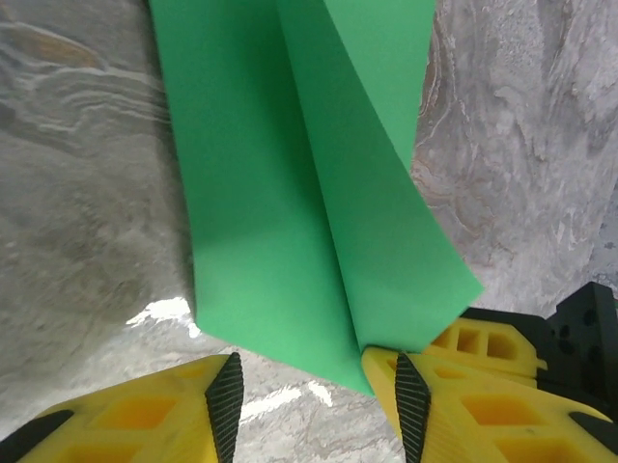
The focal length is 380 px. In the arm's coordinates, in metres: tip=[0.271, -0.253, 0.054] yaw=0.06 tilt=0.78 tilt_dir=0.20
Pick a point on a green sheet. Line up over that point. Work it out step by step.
Green sheet: at (324, 259)
Spot straight below the gripper: (231, 312)
Gap right in the image ≈ 0.037 m
Gap up in the image ≈ 0.008 m
Image right, in the arm's axes = (cos(yaw), sin(yaw)) = (cos(0.06), sin(0.06)) = (0.998, 0.060)
Image up, in the arm's axes = (-sin(yaw), cos(yaw)) = (-0.060, 0.998)
Move = gap right × image right + gap up × image up = 0.037 × (0.998, 0.060) + 0.008 × (-0.060, 0.998) = (0.036, 0.010) m
Target = tip + move = (0.271, -0.253) + (0.036, 0.010) = (0.307, -0.243) m
Length of the move = √(0.036² + 0.010²) = 0.037 m
Lined up already (within 0.02 m)? 0.037 ≥ 0.02, so no
